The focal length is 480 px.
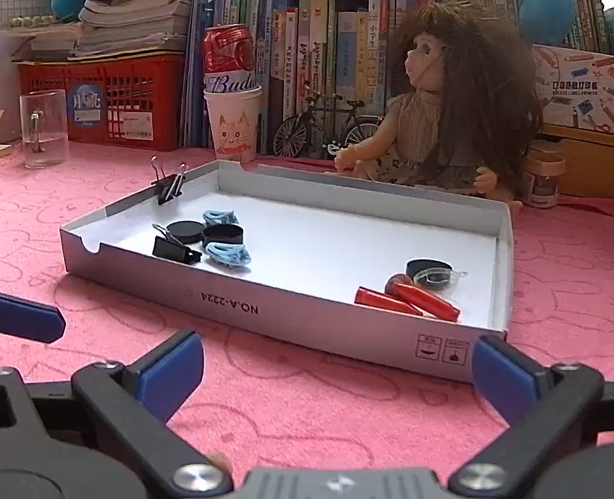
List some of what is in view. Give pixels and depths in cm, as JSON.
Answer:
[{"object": "black binder clip", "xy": [176, 247], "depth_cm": 34.5}]

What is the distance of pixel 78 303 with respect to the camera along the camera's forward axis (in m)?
0.300

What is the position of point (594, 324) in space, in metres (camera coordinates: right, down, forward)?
(0.194, 0.054, 0.288)

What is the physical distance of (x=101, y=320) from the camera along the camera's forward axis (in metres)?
0.283

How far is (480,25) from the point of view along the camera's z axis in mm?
431

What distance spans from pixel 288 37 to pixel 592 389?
2.131ft

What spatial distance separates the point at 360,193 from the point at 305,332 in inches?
8.91

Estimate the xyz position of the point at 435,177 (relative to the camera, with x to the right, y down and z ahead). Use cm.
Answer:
(13.8, -7.7, 50.7)

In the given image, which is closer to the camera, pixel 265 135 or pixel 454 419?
pixel 454 419

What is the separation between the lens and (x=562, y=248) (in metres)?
0.407

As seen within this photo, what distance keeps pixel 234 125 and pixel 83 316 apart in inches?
15.21

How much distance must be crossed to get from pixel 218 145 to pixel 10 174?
29.8 cm

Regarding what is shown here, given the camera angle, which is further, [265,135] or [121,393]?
[265,135]

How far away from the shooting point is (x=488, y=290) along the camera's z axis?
333 mm

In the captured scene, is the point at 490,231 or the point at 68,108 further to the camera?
the point at 68,108

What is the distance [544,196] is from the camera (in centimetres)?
50.0

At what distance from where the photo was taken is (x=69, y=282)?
0.321 m

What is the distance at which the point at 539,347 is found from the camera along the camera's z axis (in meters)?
0.269
